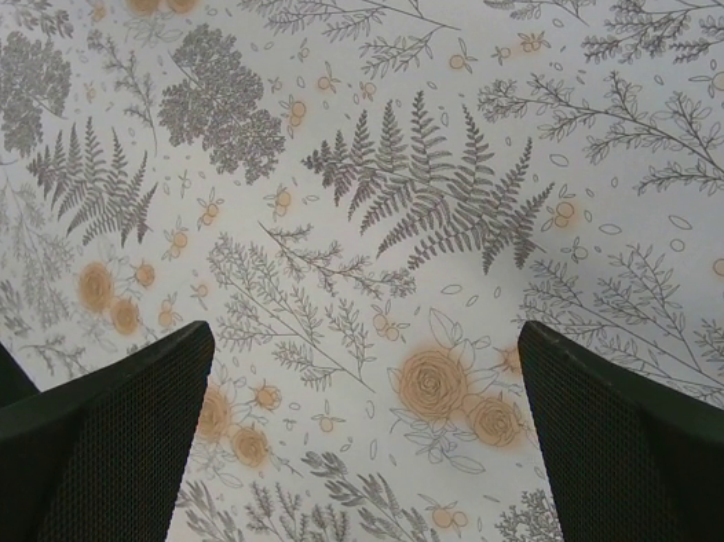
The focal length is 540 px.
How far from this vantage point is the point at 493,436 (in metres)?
0.302

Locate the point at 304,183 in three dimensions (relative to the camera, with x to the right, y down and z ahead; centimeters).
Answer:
(-3.7, -5.7, 35.4)

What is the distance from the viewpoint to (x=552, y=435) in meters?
0.124

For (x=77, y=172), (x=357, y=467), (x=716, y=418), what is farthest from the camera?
(x=77, y=172)

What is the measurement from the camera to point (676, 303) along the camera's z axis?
0.863 feet

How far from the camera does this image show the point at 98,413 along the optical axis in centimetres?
8.9

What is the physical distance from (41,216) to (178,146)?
163mm

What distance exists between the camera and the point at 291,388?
1.180 feet

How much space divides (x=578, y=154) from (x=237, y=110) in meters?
0.229

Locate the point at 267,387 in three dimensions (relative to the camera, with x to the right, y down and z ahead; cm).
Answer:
(-6.4, 7.9, 36.7)

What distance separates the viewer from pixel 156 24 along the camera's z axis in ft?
1.347

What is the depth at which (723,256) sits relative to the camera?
25.4 centimetres

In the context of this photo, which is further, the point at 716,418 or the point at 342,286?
the point at 342,286

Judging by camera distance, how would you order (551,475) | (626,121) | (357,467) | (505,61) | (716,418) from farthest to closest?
(357,467) → (505,61) → (626,121) → (551,475) → (716,418)

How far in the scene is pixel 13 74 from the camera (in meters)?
0.486

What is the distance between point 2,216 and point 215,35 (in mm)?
275

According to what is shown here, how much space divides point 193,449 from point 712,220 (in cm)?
35.9

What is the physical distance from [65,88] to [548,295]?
16.65 inches

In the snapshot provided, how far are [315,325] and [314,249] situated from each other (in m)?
0.049

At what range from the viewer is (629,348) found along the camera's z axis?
0.272m

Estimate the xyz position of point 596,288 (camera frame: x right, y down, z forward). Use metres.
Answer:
(0.122, 0.009, 0.279)

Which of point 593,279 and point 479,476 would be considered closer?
point 593,279

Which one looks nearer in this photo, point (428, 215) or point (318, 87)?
point (428, 215)
